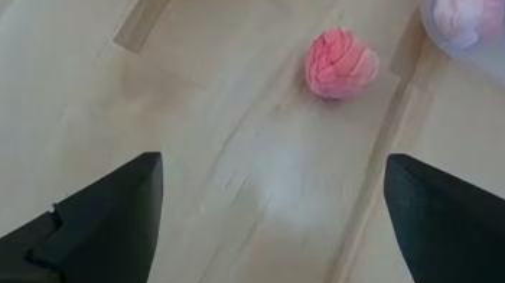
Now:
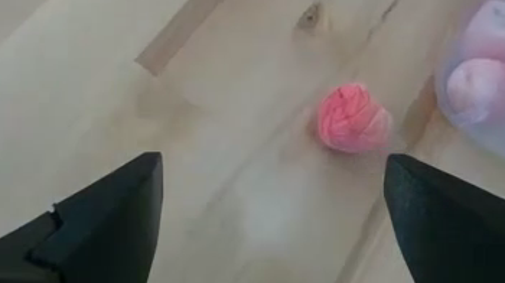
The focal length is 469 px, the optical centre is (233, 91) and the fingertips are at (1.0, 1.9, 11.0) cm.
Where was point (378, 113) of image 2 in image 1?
[364, 54]
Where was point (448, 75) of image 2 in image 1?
[433, 4]
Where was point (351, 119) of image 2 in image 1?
[336, 64]
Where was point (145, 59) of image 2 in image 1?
[122, 39]
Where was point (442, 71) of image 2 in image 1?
[427, 0]
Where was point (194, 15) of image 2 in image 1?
out of view
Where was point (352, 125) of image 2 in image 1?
[339, 70]
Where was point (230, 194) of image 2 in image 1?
[226, 158]
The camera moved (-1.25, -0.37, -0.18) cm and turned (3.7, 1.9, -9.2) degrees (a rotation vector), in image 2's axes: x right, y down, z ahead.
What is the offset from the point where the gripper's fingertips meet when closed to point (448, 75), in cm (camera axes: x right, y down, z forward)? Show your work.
Same point in image 1: (433, 4)
Lens distortion: small
With the camera's turn undone = (433, 4) rotated by (-3.7, -1.9, 9.2) degrees = (422, 67)
Shift in x = 422 − 448 = -26 px
Pixels from centre = 422 − 233 = 189 px
Depth = (focal length × move right − pixels from centre × move ahead) / shift = (469 × (-1.25) − 189 × (-0.18)) / (-26) = (-586.25 − (-34.02)) / (-26) = -552.23 / (-26) = 21.2 cm
Right of the camera = (x − centre x) × depth / focal length = (448 − 233) × 21.2 / 469 = 9.7 cm
Down from the camera = (y − centre y) × depth / focal length = (75 − 91) × 21.2 / 469 = -0.7 cm
Offset = (right, down, depth) − fingertips = (9.7, -0.7, 21.2) − (1.0, 1.9, 11.0) = (8.7, -2.6, 10.2) cm
Between the fingers? no
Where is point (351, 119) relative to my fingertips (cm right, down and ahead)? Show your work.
Same point in image 1: (336, 64)
Lens distortion: small
With the camera's turn undone = (336, 64) rotated by (-3.7, -1.9, 9.2) degrees = (320, 110)
Shift in x = 320 − 351 = -31 px
Pixels from centre = 320 − 233 = 87 px
Depth = (focal length × move right − pixels from centre × move ahead) / shift = (469 × (-1.25) − 87 × (-0.18)) / (-31) = (-586.25 − (-15.66)) / (-31) = -570.59 / (-31) = 18.4 cm
Right of the camera = (x − centre x) × depth / focal length = (351 − 233) × 18.4 / 469 = 4.6 cm
Down from the camera = (y − centre y) × depth / focal length = (119 − 91) × 18.4 / 469 = 1.1 cm
Offset = (right, down, depth) − fingertips = (4.6, 1.1, 18.4) − (1.0, 1.9, 11.0) = (3.6, -0.8, 7.4) cm
Between the fingers? no
